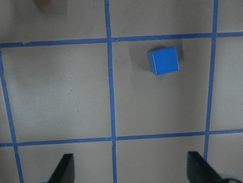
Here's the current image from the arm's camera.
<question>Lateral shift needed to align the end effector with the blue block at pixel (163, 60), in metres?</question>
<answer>Just about 0.086 m right.</answer>
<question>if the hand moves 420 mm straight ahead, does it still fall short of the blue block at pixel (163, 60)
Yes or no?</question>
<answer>No</answer>
